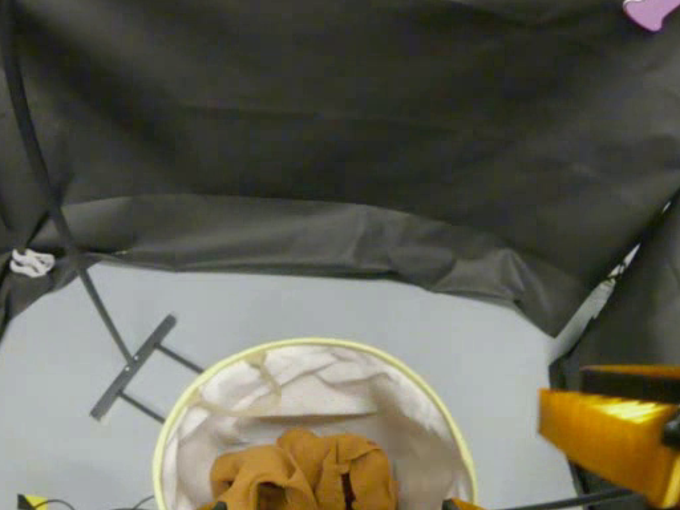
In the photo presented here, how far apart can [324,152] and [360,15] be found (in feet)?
1.131

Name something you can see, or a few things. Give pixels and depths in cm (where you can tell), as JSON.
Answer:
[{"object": "laundry hamper", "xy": [425, 428], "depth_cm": 51.1}, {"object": "black garment-rack pole", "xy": [27, 136], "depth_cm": 36.7}, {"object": "grey floor", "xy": [345, 308], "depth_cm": 116.8}, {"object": "brown garment", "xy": [303, 497]}]

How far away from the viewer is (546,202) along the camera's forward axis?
901 mm

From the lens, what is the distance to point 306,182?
949mm

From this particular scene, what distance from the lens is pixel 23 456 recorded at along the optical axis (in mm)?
717

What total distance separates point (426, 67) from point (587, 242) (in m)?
0.612

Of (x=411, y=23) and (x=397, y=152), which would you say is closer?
(x=411, y=23)

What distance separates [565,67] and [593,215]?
0.414 m

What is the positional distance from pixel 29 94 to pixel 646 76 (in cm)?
120.1

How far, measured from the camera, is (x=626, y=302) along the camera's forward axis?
3.166ft

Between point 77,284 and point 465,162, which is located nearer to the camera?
point 465,162

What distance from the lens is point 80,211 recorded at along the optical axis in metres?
0.945

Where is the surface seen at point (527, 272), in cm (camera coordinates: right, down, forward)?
(51.8, 4.0, 109.6)

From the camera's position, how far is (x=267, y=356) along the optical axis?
50.9 centimetres

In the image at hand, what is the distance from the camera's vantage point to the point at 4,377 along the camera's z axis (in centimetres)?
83.7

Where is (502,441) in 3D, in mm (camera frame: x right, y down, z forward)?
(449, 559, 988)

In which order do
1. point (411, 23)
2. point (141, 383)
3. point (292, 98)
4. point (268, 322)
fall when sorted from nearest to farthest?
point (411, 23), point (292, 98), point (141, 383), point (268, 322)

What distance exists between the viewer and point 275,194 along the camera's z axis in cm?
98.0
